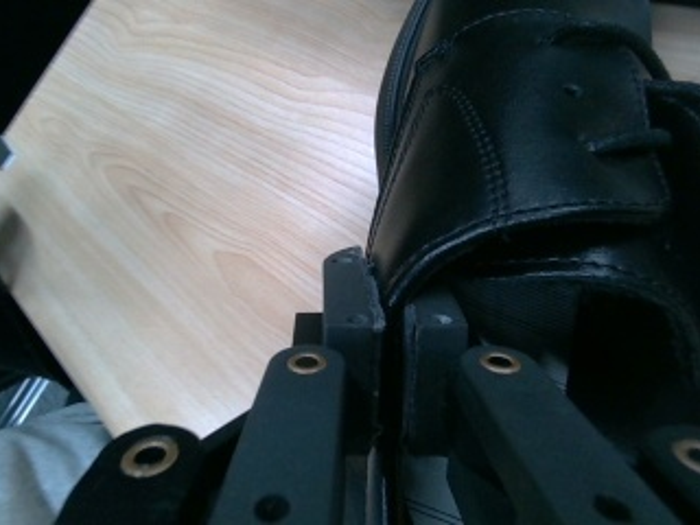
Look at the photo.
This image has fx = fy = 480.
which of the black shoe seen at (550, 141) and the spot at (239, 160) does the camera see from farther away
Answer: The spot at (239, 160).
Please verify whether the lens is less than 0.03 m from the spot at (460, 217).
Answer: No.
How far away does the spot at (5, 263) sit from the point where this was shot?
Answer: Approximately 0.387 m.
How far is the spot at (497, 414) from where the picture was taken?
Answer: Approximately 0.061 m.
Which one's further back, the spot at (33, 364) or the spot at (442, 178)?
Answer: The spot at (33, 364).
How far away from the viewer does the spot at (191, 311) sit?
Answer: Approximately 0.287 m.
How far is it from the black shoe seen at (550, 141) over to the spot at (191, 311)?
Answer: Approximately 0.247 m.
